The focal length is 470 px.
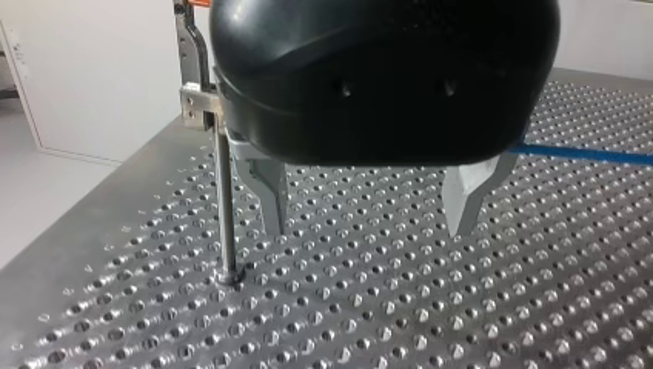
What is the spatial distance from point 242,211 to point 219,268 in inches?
2.61

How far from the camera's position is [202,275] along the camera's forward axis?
0.293m

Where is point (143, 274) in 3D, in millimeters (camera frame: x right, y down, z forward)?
(-116, 47, 291)

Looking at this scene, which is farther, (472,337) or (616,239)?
(616,239)

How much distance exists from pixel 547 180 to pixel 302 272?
0.812 ft

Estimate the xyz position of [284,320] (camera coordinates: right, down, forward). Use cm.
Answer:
(-2.7, 7.0, 27.0)

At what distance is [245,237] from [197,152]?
0.411 ft

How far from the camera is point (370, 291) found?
0.296 m

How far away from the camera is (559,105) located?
0.559 meters

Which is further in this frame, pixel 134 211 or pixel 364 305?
pixel 134 211

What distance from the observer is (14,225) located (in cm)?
132.2

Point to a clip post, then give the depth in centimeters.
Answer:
[224,200], 26.1 centimeters

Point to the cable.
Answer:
(586,154)

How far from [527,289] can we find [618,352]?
0.196 feet

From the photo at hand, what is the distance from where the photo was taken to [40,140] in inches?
62.46

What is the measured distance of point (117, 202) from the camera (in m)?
0.348

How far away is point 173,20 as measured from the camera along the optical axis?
48.38 inches

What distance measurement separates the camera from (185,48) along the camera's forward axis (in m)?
0.213

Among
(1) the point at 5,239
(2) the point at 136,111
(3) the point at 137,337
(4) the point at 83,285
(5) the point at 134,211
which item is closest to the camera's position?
(3) the point at 137,337
